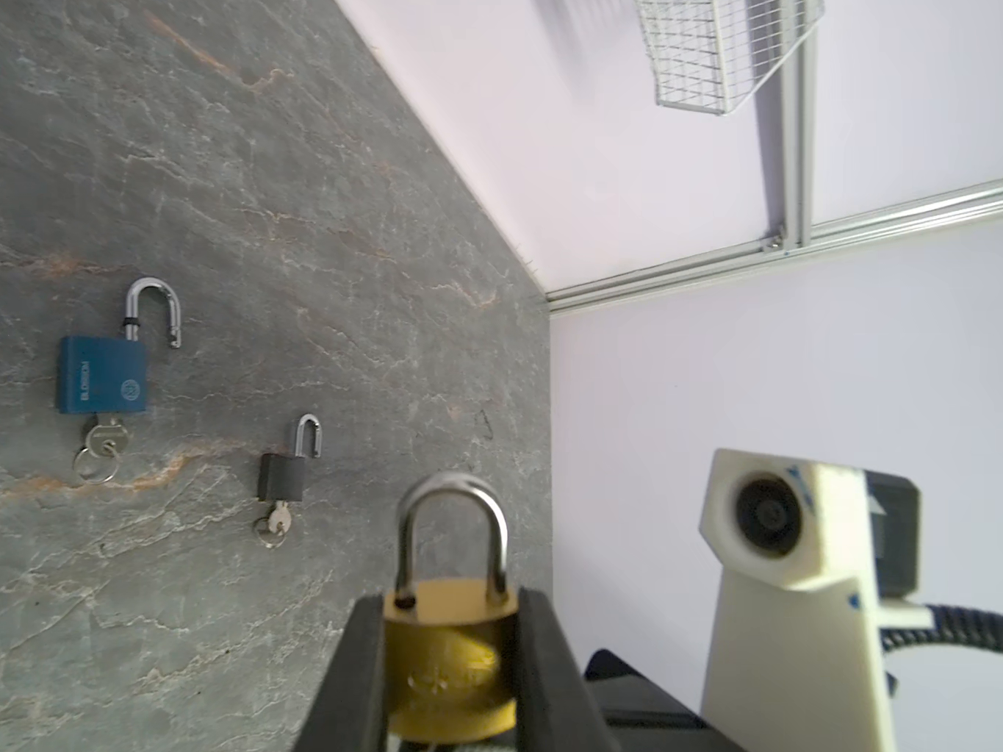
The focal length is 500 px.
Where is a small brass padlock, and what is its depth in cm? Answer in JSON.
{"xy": [447, 617], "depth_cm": 8.4}
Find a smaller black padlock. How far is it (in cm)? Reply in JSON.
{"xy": [281, 470], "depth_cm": 32.9}
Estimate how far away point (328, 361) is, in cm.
39.9
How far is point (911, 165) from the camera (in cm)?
63.7
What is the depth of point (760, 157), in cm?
66.0
